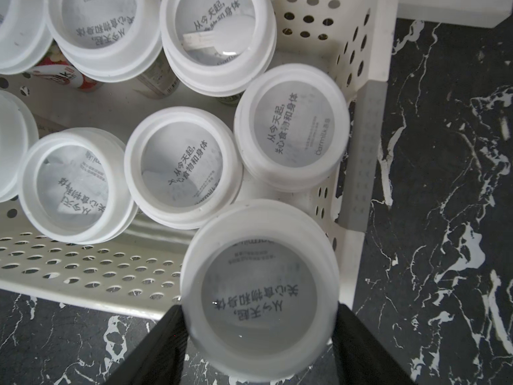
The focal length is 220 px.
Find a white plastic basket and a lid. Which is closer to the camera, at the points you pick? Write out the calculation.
White plastic basket: at (119, 276), depth ≈ 17.1 cm
Lid: at (292, 112), depth ≈ 13.6 cm
Depths: 13.6 < 17.1
Answer: lid
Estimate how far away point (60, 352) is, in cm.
22.7
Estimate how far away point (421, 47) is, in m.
0.202
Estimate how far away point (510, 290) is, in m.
0.203
